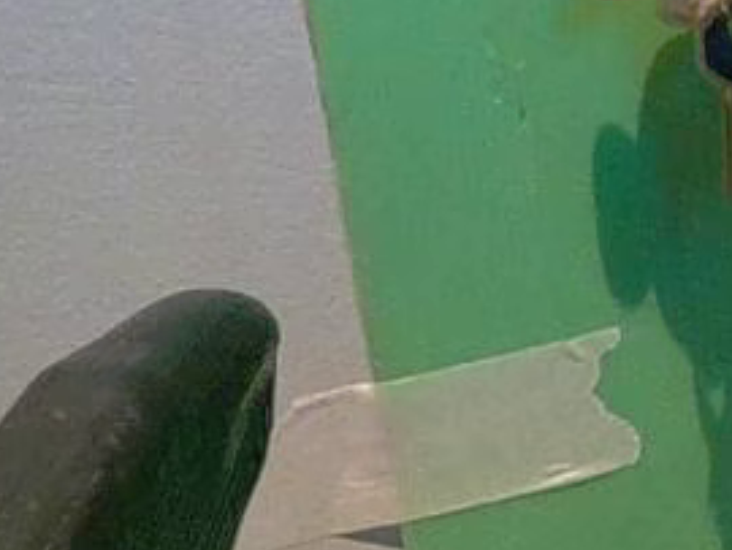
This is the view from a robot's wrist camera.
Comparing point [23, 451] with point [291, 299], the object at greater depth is point [291, 299].
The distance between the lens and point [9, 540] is 7 cm.
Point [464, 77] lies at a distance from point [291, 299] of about 8 cm.
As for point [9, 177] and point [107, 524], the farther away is point [9, 177].
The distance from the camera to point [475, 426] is 32 cm.
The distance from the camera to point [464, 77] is 29 cm.
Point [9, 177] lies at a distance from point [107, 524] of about 23 cm.
